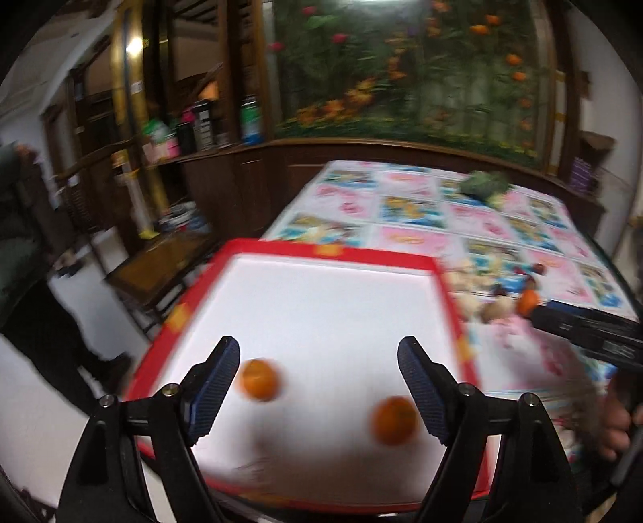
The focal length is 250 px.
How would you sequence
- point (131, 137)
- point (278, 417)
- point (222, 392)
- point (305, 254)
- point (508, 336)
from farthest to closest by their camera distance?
point (131, 137), point (305, 254), point (508, 336), point (278, 417), point (222, 392)

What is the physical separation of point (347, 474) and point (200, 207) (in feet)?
5.874

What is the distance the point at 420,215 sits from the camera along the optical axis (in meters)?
0.434

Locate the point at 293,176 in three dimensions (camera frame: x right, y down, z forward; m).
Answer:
(-0.157, -0.598, 1.450)

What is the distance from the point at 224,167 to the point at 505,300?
1526 mm

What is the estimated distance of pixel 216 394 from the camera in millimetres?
81

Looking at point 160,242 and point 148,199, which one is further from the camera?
point 148,199

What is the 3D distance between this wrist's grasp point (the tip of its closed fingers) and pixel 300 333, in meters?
0.100

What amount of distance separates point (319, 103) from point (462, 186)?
3.610ft

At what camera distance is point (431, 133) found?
3.814ft

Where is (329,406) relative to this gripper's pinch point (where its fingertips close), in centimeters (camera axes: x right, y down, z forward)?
(0.8, 6.8, 4.1)

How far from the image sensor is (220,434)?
0.149 meters

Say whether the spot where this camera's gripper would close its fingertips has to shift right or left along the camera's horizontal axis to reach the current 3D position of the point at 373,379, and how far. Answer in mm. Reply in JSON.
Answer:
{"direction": "right", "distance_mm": 45}

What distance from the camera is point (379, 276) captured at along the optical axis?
294mm

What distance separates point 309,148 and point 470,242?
120.0cm

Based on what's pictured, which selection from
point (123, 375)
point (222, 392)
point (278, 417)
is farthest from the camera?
point (123, 375)

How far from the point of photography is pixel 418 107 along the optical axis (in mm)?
1095

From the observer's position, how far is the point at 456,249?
0.345 m

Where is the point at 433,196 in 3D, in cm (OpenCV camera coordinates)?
(26.8, -17.9, 51.6)

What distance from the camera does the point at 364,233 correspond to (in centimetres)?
38.8

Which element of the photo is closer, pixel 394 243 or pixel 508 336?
pixel 508 336

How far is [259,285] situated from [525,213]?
655mm

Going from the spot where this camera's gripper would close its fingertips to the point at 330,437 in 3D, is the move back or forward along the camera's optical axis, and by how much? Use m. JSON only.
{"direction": "forward", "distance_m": 0.021}

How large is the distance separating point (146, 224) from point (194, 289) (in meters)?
2.052

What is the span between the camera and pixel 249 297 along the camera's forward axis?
0.263m

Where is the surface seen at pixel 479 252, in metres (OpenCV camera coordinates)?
(0.255, -0.032, 0.335)
